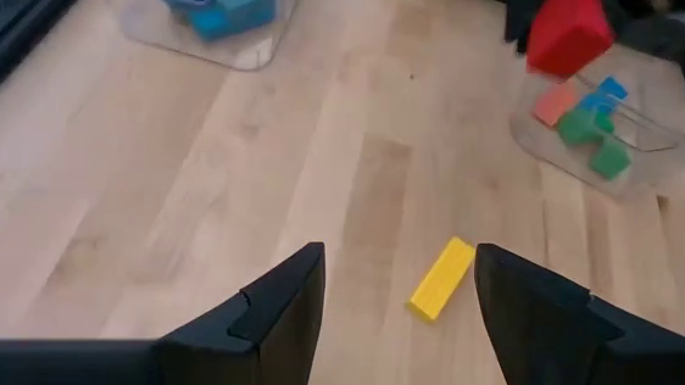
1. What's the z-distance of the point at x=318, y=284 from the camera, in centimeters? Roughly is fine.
Around 9 centimeters.
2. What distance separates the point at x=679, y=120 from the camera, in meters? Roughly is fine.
Roughly 0.48 meters.
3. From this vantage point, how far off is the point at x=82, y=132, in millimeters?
The point at x=82, y=132 sits about 329 millimeters away.
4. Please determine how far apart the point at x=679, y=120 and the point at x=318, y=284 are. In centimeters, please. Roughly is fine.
~60 centimeters
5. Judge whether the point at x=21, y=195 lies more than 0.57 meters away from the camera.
no
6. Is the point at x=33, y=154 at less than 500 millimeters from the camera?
yes
